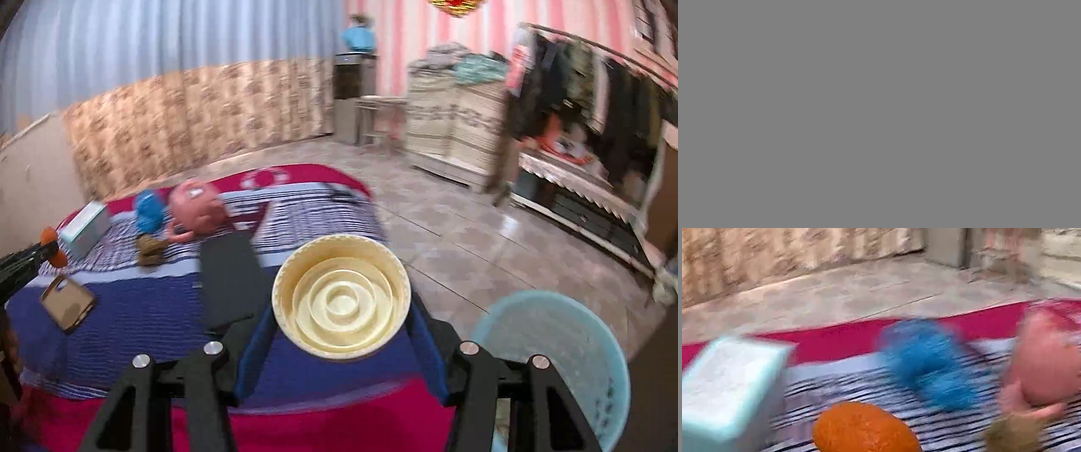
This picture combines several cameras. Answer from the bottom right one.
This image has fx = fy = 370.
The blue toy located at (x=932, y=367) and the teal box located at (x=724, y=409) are 15.5 centimeters apart.
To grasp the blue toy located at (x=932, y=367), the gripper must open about 5.8 centimeters.
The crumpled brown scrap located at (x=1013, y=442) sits 22.9 centimeters from the camera.
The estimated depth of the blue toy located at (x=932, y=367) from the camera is 28.5 centimeters.
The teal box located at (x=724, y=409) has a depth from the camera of 22.9 centimeters.
